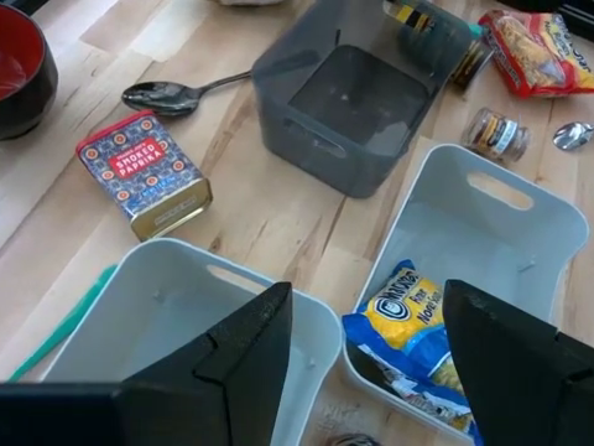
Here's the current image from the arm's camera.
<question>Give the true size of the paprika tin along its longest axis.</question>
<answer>3.6in</answer>
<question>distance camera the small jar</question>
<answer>15.5in</answer>
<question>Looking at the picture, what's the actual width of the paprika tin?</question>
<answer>2.4in</answer>
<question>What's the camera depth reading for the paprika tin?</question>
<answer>11.7in</answer>
